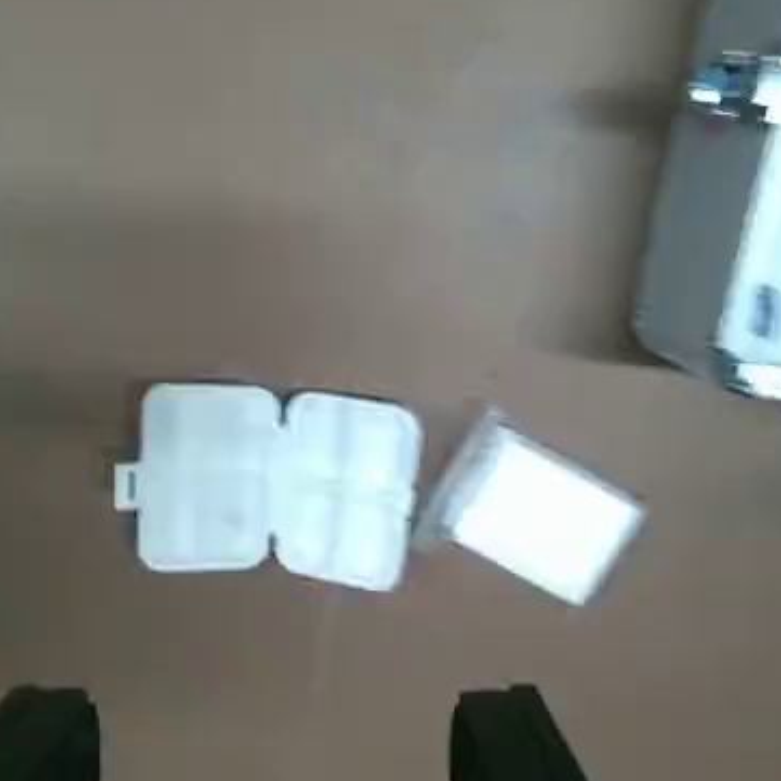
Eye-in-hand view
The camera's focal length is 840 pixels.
Suppose two copies of the triangular bandage slid sideways at the same speed in opposite directions. Which way, right or left, is the one that exits the photo last going?

Left

If x were measured rightward from the left edge, which of the triangular bandage and the image centre would have the higher x, the object or the centre?

The object

Sweeping your eyes across from the right edge, would the medicine box near (204,483) be seen before or after the midpoint?

After

